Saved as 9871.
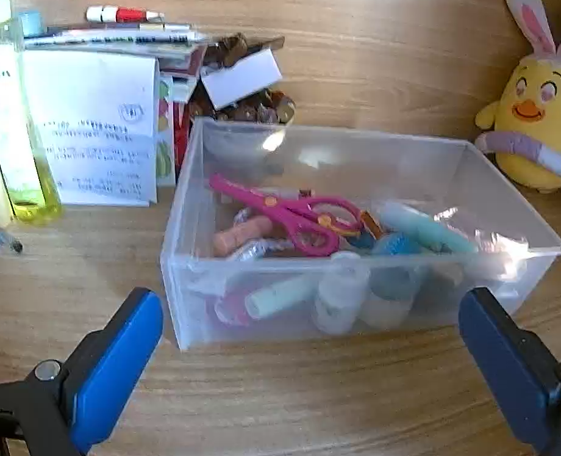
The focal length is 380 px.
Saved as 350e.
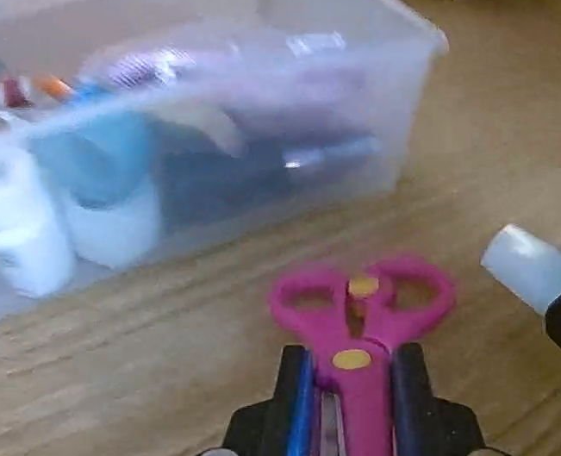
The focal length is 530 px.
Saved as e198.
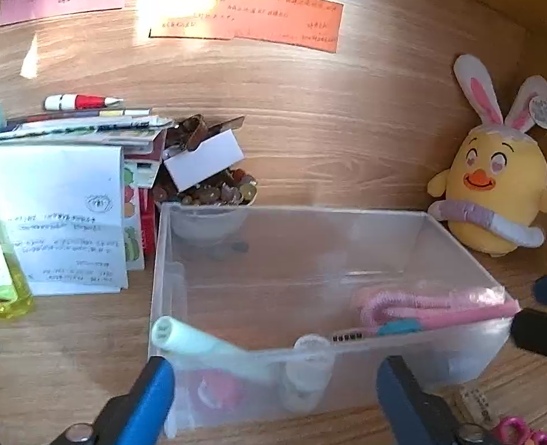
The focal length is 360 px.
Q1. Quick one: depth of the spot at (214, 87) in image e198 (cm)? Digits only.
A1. 36.8

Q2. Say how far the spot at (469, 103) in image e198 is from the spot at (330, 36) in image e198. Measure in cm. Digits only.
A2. 24.1

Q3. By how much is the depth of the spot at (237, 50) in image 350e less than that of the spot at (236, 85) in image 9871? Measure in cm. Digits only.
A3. 14.4

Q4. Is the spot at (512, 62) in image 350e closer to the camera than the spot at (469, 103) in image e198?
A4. yes

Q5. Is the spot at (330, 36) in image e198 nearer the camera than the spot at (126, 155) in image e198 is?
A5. no

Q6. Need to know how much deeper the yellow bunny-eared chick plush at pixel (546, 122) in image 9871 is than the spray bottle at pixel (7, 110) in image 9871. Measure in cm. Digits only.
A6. 12.9

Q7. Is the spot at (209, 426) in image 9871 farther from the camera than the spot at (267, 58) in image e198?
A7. no

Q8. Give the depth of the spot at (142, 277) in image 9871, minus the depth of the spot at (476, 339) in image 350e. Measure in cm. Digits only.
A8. 8.6

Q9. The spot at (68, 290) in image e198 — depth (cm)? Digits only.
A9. 27.9

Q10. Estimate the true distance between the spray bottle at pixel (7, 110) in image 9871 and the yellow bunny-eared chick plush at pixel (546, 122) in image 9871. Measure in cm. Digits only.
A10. 52.2

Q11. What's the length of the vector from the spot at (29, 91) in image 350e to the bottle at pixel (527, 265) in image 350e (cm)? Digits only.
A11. 25.3

